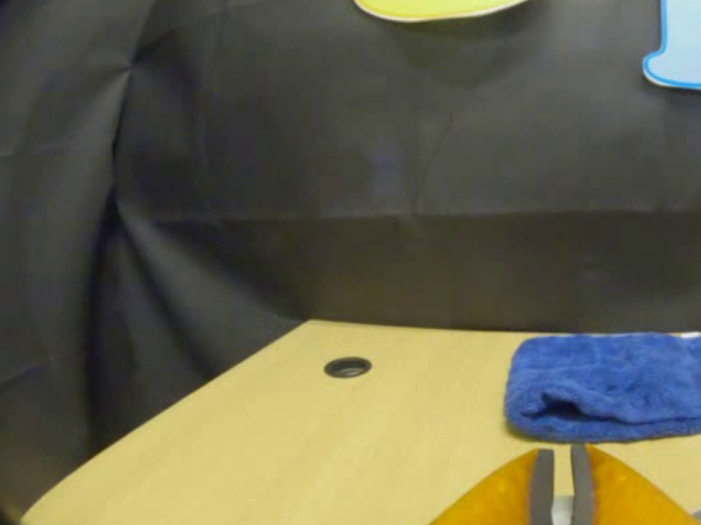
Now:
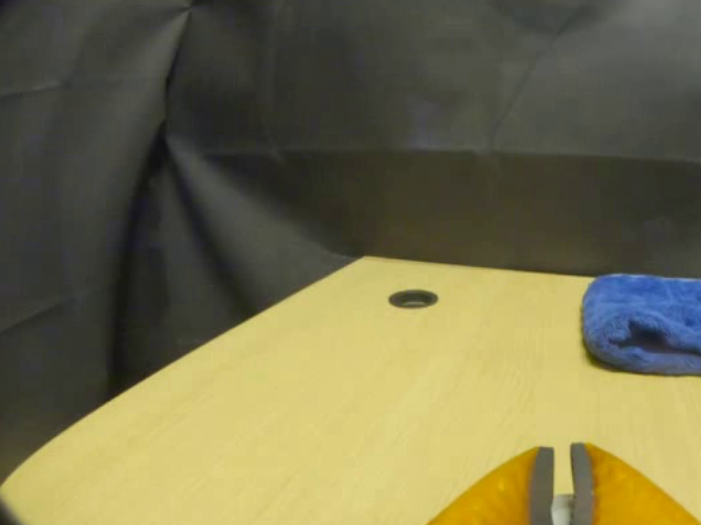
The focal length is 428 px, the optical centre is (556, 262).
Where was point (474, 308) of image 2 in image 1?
[406, 375]
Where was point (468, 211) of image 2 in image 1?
[399, 272]
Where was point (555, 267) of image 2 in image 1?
[493, 325]
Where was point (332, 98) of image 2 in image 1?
[261, 165]
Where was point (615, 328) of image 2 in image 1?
[527, 401]
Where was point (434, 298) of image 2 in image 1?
[368, 366]
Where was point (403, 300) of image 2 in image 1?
[339, 368]
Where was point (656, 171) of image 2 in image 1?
[583, 220]
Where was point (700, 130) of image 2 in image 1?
[628, 174]
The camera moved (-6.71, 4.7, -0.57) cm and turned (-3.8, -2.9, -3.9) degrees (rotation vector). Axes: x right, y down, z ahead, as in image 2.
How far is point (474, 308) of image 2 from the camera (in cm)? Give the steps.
In image 1: (406, 375)
Lens distortion: too large to triangulate
Depth by eye: about 49.5 cm
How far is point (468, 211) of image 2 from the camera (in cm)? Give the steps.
In image 1: (399, 272)
Lens distortion: too large to triangulate
Depth by eye: about 60.2 cm
